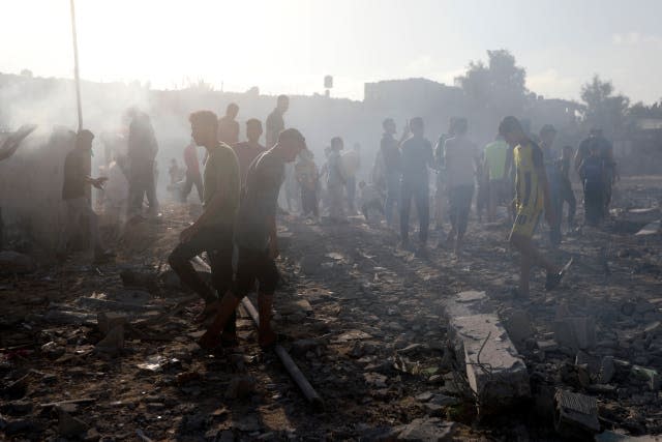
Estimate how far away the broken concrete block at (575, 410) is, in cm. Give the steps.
Edge pixels: (577, 392), (577, 438)
True size: about 25.0 cm
Size in the image = 438 - 392 = 46 px
Focal length: about 560 px
Distance from the camera = focal length * true size / size in the image = 560 * 25.0 / 46 = 304.3 cm
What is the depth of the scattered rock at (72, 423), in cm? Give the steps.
Edge pixels: (57, 426), (87, 426)
True size: about 16.4 cm
Size in the image = 87 - 57 = 30 px
Distance from the camera = focal length * true size / size in the image = 560 * 16.4 / 30 = 306.1 cm
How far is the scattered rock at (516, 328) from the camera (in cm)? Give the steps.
Edge pixels: (511, 308), (525, 342)
True size: about 29.3 cm
Size in the image = sqrt((525 - 511)^2 + (342 - 308)^2) = 37 px
Distance from the camera = focal length * true size / size in the image = 560 * 29.3 / 37 = 443.5 cm
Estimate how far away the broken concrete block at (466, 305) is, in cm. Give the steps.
Edge pixels: (444, 305), (488, 300)
True size: about 38.7 cm
Size in the image = sqrt((488 - 444)^2 + (305 - 300)^2) = 44 px
Distance from the camera = focal length * true size / size in the image = 560 * 38.7 / 44 = 492.5 cm
